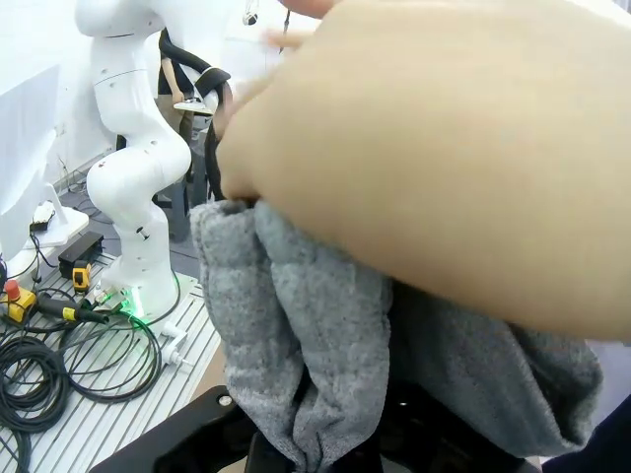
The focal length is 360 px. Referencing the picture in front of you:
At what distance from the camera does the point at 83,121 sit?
2662 millimetres

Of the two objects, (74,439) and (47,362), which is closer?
(74,439)

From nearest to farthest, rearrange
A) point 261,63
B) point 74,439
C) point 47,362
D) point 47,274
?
point 74,439
point 47,362
point 47,274
point 261,63

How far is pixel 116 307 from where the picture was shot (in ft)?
2.289

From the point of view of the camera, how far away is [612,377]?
5.609 feet

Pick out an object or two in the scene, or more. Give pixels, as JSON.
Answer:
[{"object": "pants", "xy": [296, 334]}]

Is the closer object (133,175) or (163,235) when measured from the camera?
(133,175)

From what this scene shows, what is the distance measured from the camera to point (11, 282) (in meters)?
0.612

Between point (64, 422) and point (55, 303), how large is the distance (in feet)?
0.960

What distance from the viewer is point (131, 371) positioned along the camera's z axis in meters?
0.628

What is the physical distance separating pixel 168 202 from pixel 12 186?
1.663 m

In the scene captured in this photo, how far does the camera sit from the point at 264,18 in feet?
6.826

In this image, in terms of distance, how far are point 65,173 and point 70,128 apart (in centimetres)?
40.9

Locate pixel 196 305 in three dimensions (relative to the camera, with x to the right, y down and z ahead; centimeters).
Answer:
(-29.2, 14.6, 83.1)

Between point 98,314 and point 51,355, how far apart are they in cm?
14.1

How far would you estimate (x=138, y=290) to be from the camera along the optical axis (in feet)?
2.358

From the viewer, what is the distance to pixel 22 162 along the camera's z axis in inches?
23.70

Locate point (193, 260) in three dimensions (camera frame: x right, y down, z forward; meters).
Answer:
(-0.773, 0.093, 2.160)
